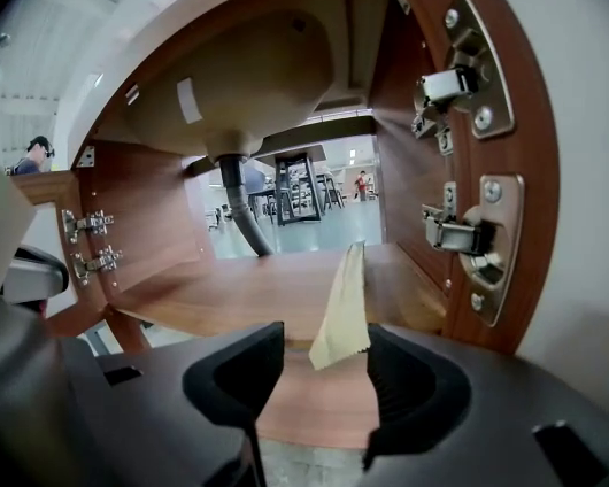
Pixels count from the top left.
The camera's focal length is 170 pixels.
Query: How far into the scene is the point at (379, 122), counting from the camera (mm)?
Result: 284
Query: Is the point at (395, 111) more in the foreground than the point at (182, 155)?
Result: Yes
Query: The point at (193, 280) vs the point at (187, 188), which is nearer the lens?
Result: point at (193, 280)
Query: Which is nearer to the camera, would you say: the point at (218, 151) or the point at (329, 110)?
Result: point at (218, 151)
